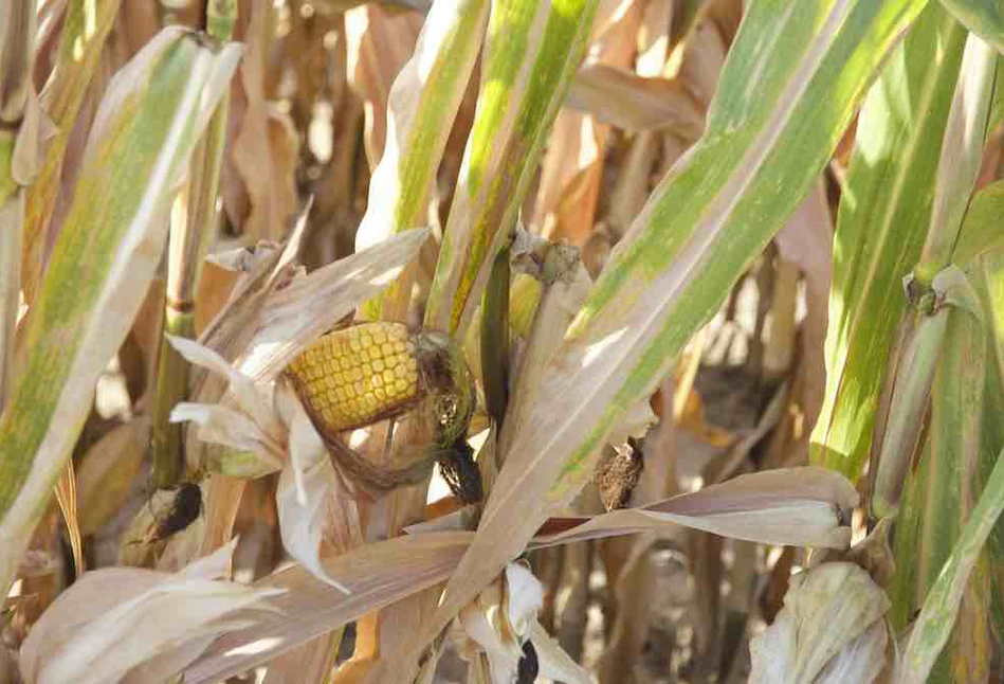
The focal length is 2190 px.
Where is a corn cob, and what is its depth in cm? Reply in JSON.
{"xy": [390, 392], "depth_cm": 106.4}
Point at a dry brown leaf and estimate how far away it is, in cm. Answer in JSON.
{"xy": [735, 510], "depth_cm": 116.0}
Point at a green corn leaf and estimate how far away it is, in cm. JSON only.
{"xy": [882, 231], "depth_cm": 121.8}
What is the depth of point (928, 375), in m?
1.153
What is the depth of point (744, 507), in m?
1.161
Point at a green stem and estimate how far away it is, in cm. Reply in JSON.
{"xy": [182, 294], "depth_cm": 104.8}
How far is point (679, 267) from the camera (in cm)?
108.5
